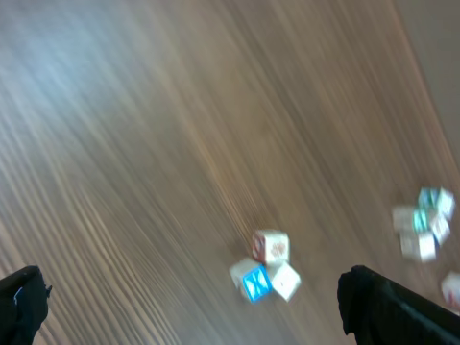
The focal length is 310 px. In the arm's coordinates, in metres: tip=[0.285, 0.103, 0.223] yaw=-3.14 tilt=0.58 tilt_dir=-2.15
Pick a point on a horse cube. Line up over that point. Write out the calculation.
Horse cube: at (270, 239)
Where the gripper would land: (117, 209)
Gap right in the picture ≈ 0.163 m
Gap up in the picture ≈ -0.033 m
Picture right, in the arm's axes = (cos(yaw), sin(yaw)) = (cos(-3.14), sin(-3.14)) = (-1.000, -0.002)
Picture up, in the arm's axes = (-sin(yaw), cos(yaw)) = (0.002, -1.000)
Move = gap right · picture right + gap up · picture up = 0.163 · (-1.000, -0.002) + (-0.033) · (0.002, -1.000) = (-0.163, 0.033) m
Target = tip + move = (0.285, 0.103) + (-0.163, 0.033) = (0.122, 0.136) m
Distance to move = √((-0.163)² + 0.033²) = 0.166 m
Lined up already (within 0.02 m)? 0.166 ≥ 0.02, so no
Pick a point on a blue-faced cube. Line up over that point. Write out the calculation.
Blue-faced cube: at (249, 273)
Where the gripper would land: (117, 209)
Gap right in the picture ≈ 0.138 m
Gap up in the picture ≈ -0.069 m
Picture right, in the arm's axes = (cos(yaw), sin(yaw)) = (cos(-3.14), sin(-3.14)) = (-1.000, -0.002)
Picture up, in the arm's axes = (-sin(yaw), cos(yaw)) = (0.002, -1.000)
Move = gap right · picture right + gap up · picture up = 0.138 · (-1.000, -0.002) + (-0.069) · (0.002, -1.000) = (-0.138, 0.069) m
Target = tip + move = (0.285, 0.103) + (-0.138, 0.069) = (0.147, 0.172) m
Distance to move = √((-0.138)² + 0.069²) = 0.154 m
Lined up already (within 0.02 m)? 0.154 ≥ 0.02, so no
